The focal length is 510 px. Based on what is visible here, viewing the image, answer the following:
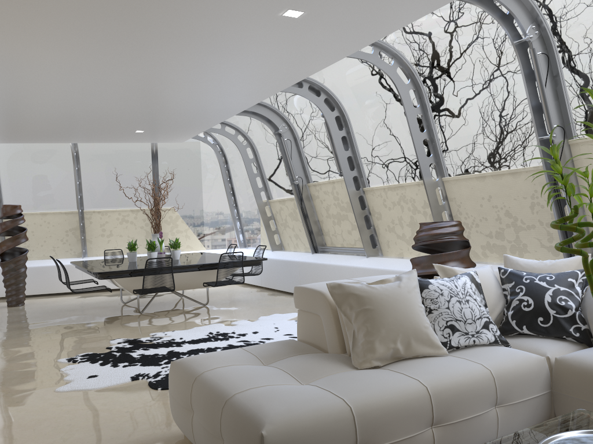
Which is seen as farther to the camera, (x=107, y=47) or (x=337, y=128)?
(x=337, y=128)

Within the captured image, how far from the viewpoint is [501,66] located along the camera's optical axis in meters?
5.01

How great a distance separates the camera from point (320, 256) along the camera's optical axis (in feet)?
27.8

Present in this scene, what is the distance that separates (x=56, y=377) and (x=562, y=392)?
405 cm

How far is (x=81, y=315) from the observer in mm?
7898

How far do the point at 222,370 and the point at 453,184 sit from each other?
3.99 m

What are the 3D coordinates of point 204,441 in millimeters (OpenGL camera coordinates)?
(-481, -1147, -2674)

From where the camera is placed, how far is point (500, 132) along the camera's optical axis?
5.26 metres

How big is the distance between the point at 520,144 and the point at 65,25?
4.24m

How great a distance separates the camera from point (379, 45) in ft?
18.6

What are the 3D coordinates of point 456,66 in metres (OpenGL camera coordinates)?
(1.68, 1.64, -5.40)

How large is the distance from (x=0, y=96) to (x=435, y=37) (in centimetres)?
492

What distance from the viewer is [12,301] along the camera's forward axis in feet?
29.9

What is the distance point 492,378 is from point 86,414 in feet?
8.97

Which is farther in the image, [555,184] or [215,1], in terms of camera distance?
[555,184]

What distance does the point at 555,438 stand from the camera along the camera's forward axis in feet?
6.45

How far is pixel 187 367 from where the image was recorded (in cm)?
304

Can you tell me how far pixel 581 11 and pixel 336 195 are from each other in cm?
440

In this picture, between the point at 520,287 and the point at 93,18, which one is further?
the point at 93,18

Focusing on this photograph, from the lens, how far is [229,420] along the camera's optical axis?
236 centimetres

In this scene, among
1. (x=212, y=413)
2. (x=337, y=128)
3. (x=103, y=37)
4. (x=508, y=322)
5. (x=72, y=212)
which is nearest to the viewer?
(x=212, y=413)

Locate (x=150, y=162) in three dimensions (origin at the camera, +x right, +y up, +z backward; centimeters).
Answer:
(-311, 128, -1093)

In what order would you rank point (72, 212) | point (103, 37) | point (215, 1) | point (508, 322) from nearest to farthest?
point (508, 322)
point (215, 1)
point (103, 37)
point (72, 212)
